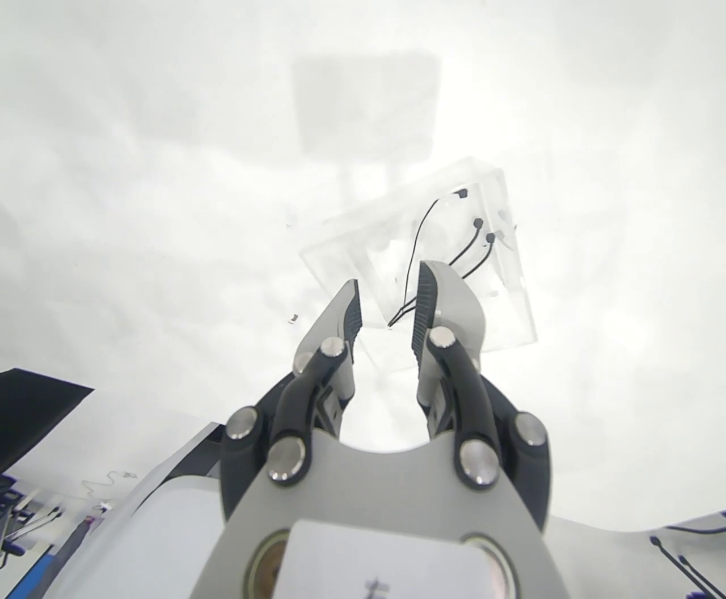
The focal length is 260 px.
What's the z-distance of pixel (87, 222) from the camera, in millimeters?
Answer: approx. 170mm
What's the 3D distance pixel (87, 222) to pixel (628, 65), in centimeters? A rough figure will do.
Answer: approx. 31cm
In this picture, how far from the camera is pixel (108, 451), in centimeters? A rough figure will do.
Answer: approx. 197cm
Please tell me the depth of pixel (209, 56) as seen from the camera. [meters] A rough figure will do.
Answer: approx. 0.12m
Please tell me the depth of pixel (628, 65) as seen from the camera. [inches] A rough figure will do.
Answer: approx. 4in
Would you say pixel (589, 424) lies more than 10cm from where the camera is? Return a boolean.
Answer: true
